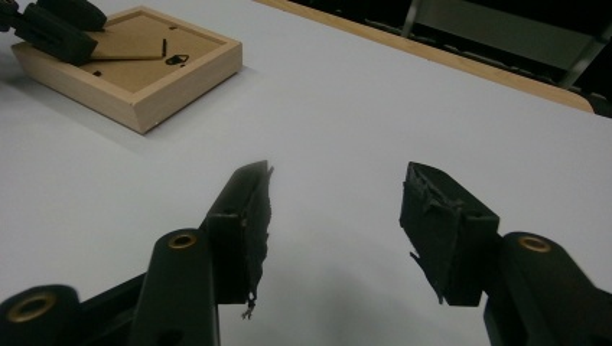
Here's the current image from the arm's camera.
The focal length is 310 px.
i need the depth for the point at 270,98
10.8 inches
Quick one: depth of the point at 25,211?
6.7 inches
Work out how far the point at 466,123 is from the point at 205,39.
9.7 inches
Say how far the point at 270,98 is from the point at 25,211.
7.2 inches
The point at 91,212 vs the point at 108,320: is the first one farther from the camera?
yes
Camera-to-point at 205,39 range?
10.9 inches
